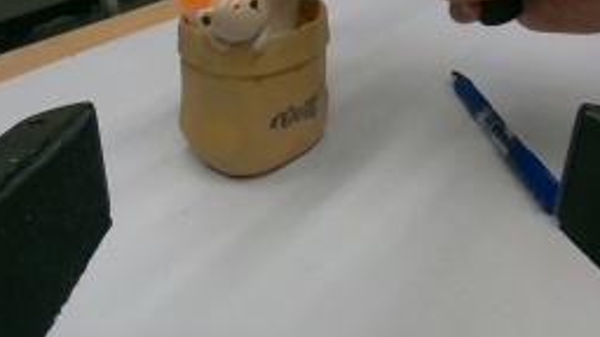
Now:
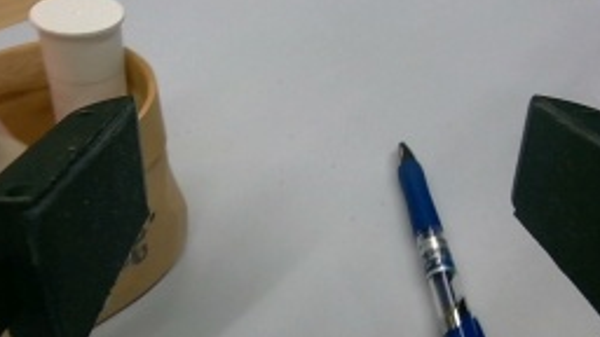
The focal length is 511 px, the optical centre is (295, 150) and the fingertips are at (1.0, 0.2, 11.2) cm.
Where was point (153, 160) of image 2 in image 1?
[311, 57]
